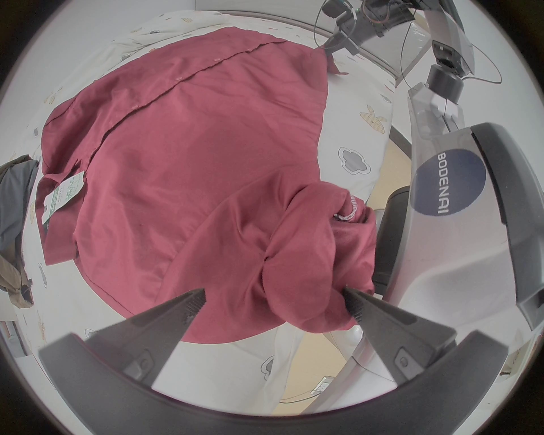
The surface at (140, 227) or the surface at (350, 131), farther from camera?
The surface at (350, 131).

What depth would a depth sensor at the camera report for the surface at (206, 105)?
About 156 mm.

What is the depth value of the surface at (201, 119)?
About 150 mm.

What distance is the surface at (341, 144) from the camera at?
About 180 mm.

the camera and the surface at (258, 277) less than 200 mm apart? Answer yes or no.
Yes.

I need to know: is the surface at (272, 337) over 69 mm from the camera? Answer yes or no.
Yes.

